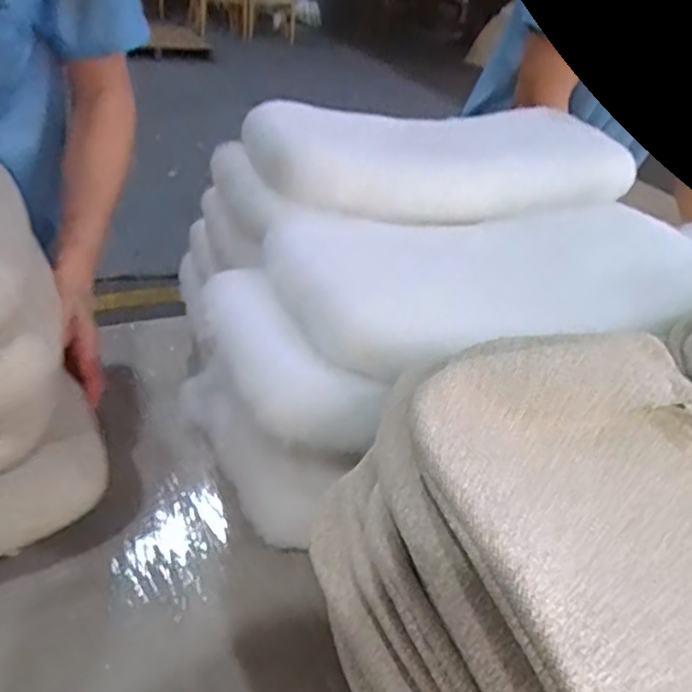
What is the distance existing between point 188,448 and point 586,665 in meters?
0.565

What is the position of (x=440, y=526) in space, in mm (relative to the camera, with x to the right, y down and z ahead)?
(50, 96, 359)

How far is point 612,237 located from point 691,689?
51.4cm

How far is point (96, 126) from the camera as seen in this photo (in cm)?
78.1

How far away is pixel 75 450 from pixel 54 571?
0.124m

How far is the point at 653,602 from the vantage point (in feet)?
1.150

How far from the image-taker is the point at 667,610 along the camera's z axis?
0.349 metres

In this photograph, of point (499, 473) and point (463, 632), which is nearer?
point (463, 632)

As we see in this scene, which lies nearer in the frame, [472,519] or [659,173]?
[472,519]

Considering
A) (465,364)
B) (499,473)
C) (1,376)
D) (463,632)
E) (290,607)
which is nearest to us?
(463,632)

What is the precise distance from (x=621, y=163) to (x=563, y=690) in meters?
0.718

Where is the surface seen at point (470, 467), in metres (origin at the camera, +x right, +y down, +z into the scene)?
(0.069, 0.067, 0.372)

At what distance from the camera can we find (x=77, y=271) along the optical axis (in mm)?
768

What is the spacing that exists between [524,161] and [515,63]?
32.3cm

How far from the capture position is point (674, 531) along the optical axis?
15.72 inches

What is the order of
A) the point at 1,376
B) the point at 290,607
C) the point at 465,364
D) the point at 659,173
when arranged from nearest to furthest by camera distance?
the point at 465,364, the point at 1,376, the point at 290,607, the point at 659,173

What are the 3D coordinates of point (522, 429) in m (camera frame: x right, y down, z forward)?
(0.111, 0.052, 0.424)

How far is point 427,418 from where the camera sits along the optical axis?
39.5cm

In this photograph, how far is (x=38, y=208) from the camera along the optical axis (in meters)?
0.890

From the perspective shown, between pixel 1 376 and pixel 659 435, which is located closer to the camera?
pixel 659 435

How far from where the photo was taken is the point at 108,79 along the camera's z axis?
31.39 inches

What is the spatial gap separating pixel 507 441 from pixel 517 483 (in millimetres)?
33

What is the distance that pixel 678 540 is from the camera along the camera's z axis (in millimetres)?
395
